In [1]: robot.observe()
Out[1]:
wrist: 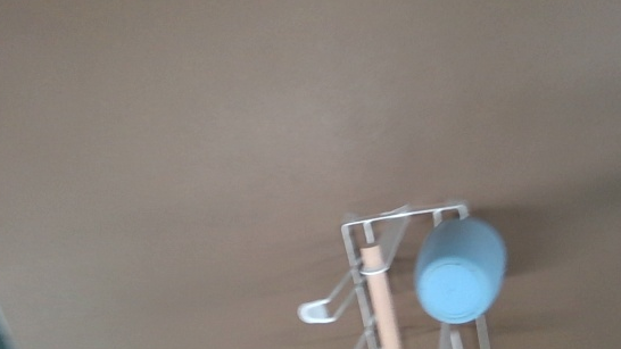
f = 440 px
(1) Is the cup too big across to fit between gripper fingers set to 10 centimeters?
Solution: No
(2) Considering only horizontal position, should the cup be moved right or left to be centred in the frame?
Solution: left
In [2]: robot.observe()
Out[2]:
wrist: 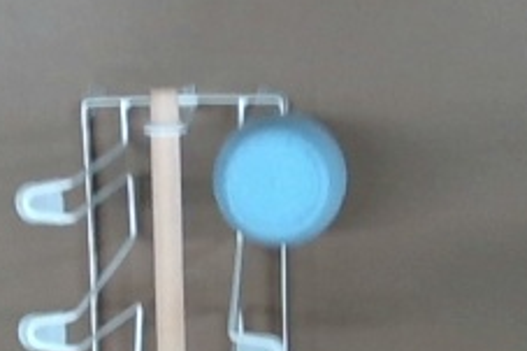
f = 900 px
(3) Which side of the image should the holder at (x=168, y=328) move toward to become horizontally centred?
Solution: right
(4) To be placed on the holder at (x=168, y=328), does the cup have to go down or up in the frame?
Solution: down
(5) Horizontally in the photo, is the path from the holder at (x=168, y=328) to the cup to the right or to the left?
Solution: right
